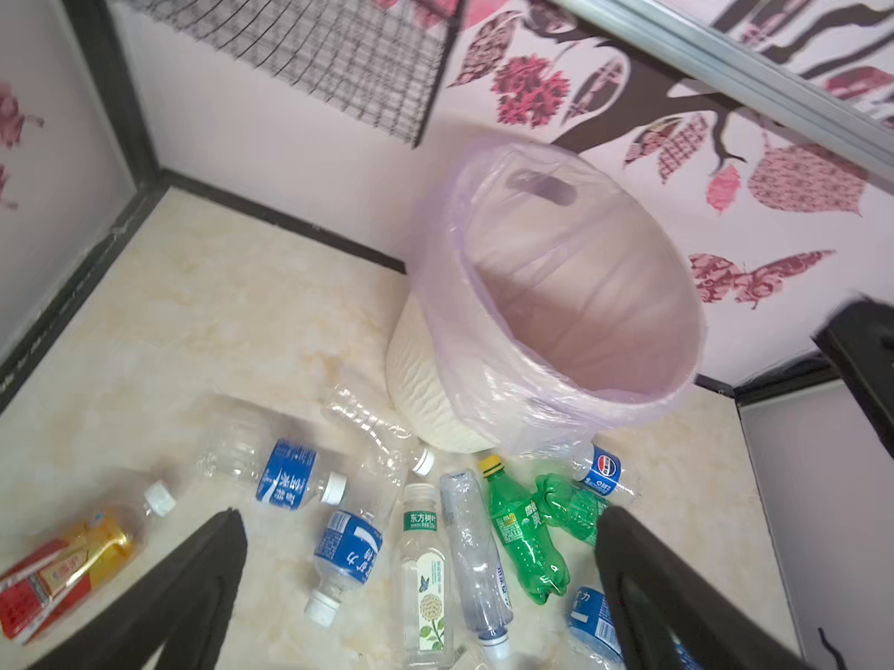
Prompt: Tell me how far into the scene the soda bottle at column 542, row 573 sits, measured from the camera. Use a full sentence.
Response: The soda bottle at column 542, row 573 sits 44.4 cm from the camera.

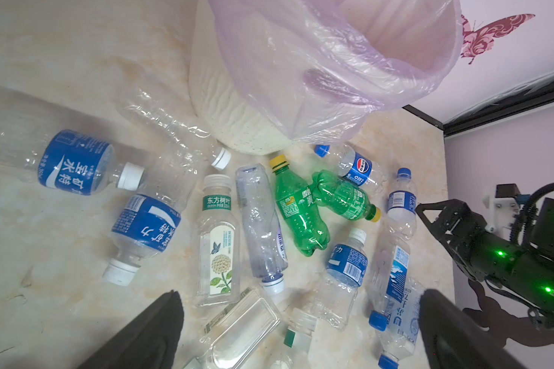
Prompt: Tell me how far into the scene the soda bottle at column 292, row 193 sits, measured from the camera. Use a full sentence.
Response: The soda bottle at column 292, row 193 sits 40.7 cm from the camera.

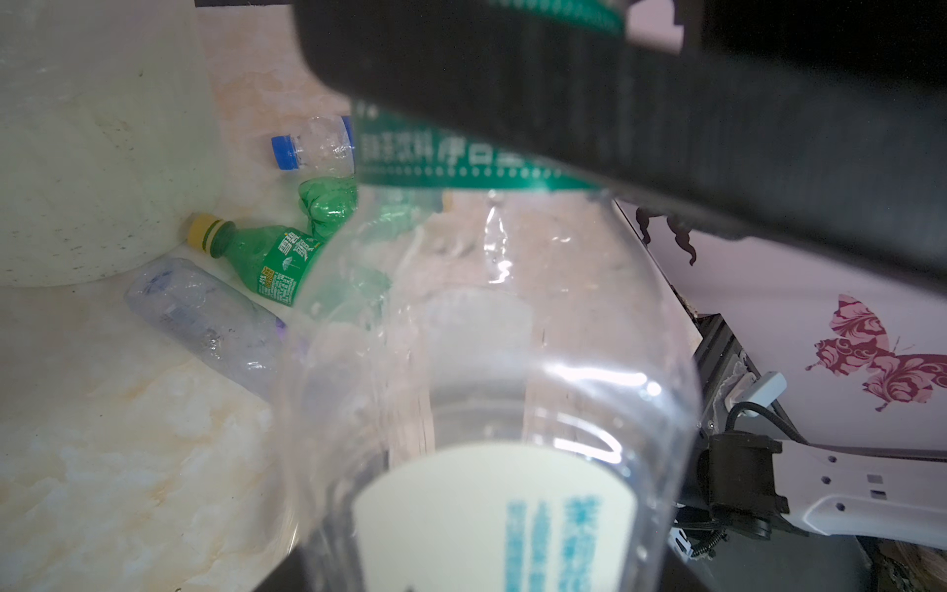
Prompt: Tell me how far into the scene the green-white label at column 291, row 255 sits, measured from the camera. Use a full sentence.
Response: The green-white label at column 291, row 255 sits 27.4 cm from the camera.

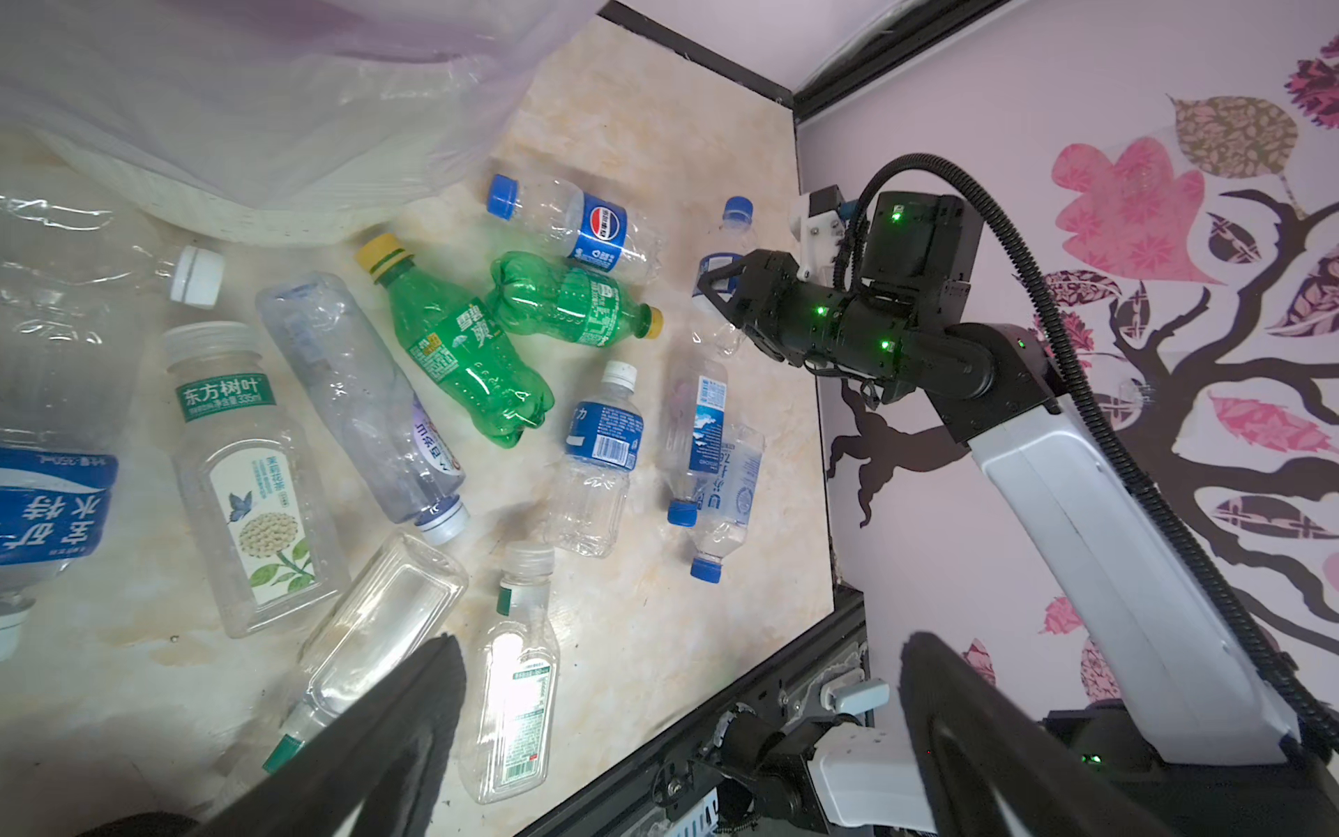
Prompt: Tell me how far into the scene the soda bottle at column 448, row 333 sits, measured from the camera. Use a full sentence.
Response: The soda bottle at column 448, row 333 sits 32.1 cm from the camera.

